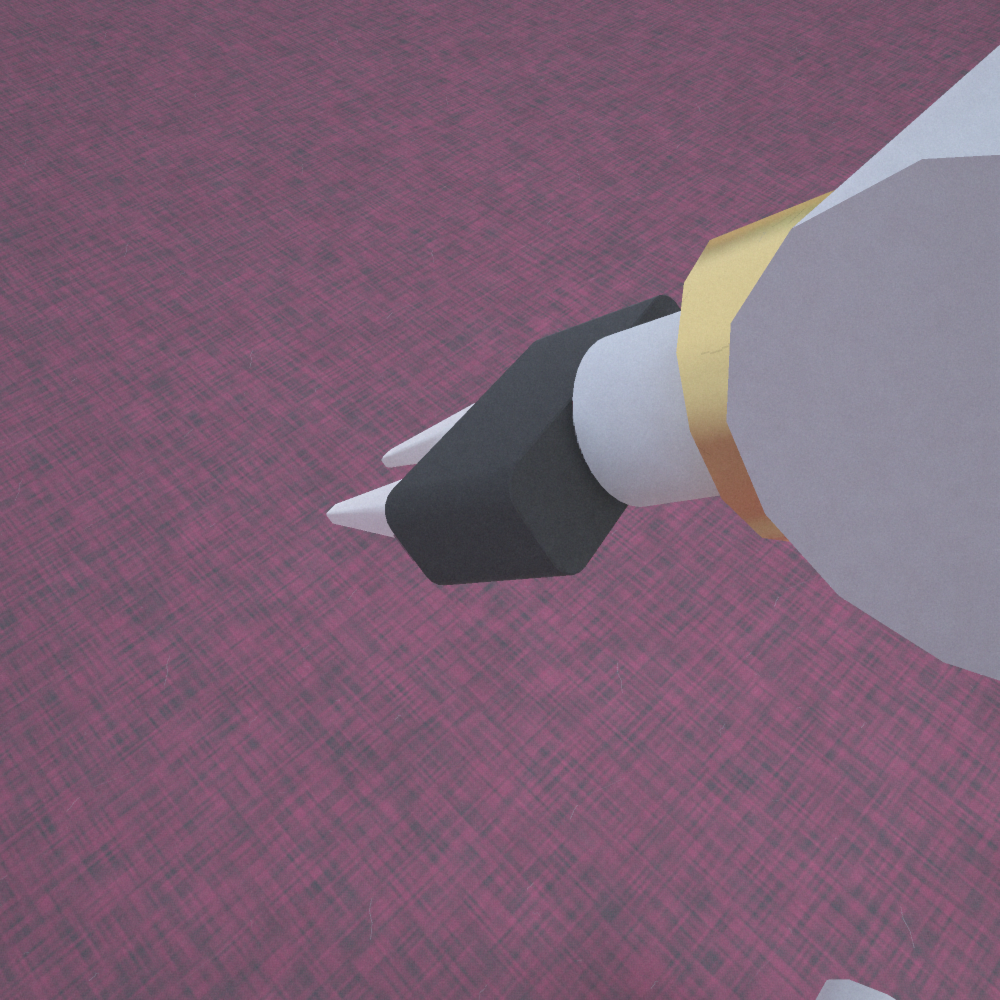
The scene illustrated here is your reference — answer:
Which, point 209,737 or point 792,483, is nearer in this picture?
point 792,483

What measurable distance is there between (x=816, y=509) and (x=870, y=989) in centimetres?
37.6

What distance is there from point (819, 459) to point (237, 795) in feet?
1.892

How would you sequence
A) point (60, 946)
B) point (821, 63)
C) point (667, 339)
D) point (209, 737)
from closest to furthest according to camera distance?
point (667, 339)
point (60, 946)
point (209, 737)
point (821, 63)

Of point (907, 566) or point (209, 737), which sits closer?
point (907, 566)

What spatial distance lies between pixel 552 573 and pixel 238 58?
1.346 metres

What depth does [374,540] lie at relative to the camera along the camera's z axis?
769 millimetres

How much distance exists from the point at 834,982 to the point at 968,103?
1.493 ft

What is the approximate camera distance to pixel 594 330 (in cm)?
26.8

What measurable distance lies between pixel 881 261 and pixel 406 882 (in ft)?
1.858

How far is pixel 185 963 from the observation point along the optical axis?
562mm

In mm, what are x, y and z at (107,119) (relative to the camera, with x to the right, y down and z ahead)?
(-538, -522, 1197)

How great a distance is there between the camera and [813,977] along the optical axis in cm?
56.3

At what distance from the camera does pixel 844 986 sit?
43.8 cm

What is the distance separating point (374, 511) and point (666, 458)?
11.1 centimetres

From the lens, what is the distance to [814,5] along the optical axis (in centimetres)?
145.6

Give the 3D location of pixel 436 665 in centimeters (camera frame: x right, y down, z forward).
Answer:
(-5.1, 13.2, 69.5)

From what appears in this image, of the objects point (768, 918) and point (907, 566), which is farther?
point (768, 918)

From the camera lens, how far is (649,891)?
0.594m

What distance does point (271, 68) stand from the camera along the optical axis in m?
1.293

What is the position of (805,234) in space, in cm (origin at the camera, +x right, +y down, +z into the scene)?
(4.6, -4.0, 13.1)

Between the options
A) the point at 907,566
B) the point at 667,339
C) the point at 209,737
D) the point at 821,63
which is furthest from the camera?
the point at 821,63

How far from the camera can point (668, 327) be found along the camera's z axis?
0.210m
